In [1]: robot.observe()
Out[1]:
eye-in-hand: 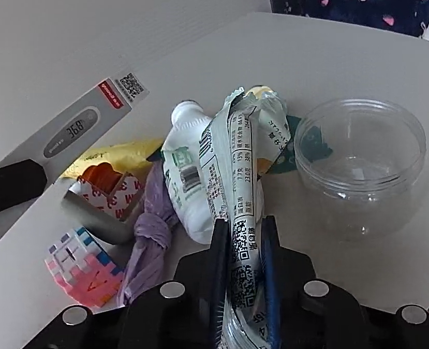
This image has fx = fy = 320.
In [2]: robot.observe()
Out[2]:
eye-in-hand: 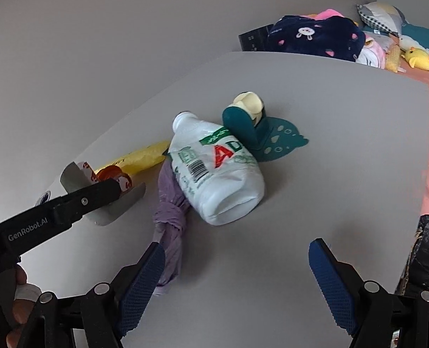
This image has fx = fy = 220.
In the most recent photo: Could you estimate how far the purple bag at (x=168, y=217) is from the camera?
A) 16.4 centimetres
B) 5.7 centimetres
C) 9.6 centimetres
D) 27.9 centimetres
A) 16.4 centimetres

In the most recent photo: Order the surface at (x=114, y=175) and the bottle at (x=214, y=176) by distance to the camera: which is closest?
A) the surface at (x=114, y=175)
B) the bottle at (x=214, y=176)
B) the bottle at (x=214, y=176)

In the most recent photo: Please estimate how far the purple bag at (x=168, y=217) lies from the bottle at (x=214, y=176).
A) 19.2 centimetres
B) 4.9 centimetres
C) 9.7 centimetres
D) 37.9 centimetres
B) 4.9 centimetres

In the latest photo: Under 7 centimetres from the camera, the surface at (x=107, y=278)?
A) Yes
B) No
B) No

